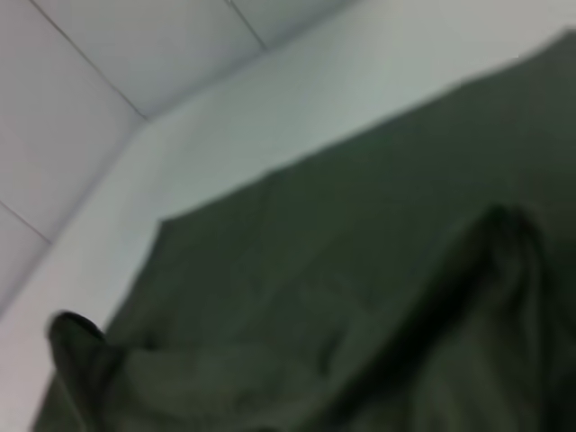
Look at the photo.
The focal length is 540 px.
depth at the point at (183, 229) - 68 cm
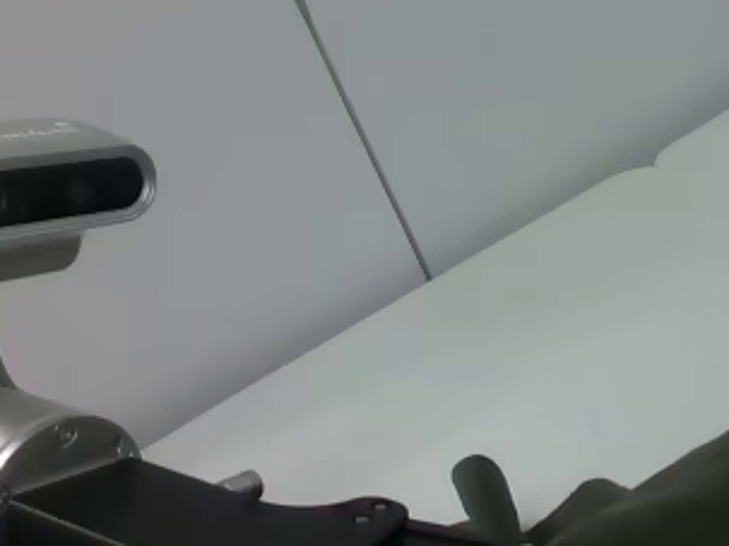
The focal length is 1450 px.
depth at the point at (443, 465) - 68 cm
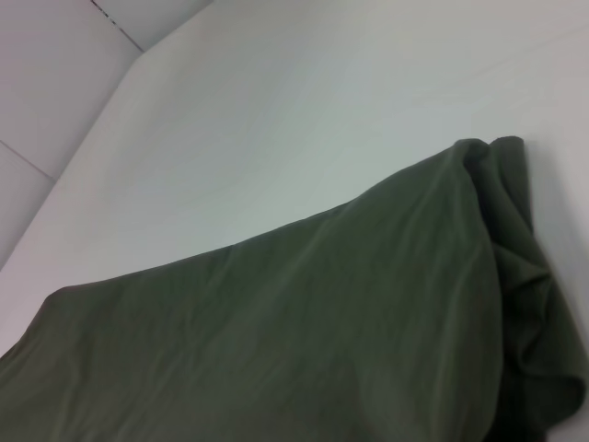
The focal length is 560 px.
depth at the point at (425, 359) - 26 cm
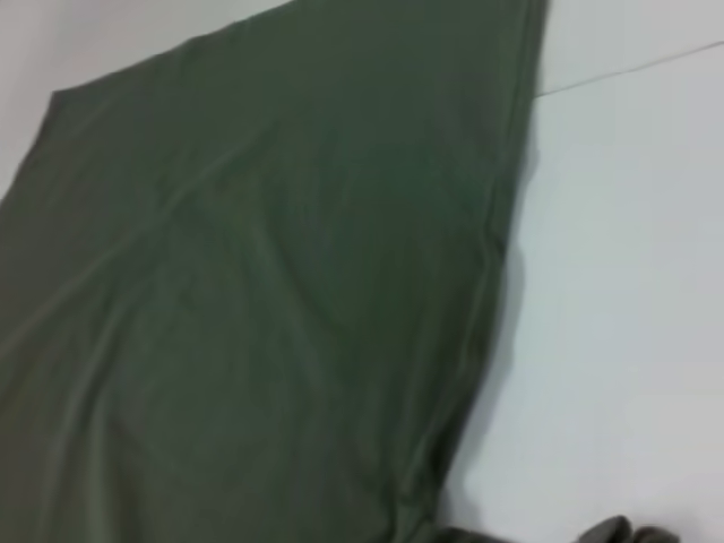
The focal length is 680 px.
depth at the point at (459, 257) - 34 cm
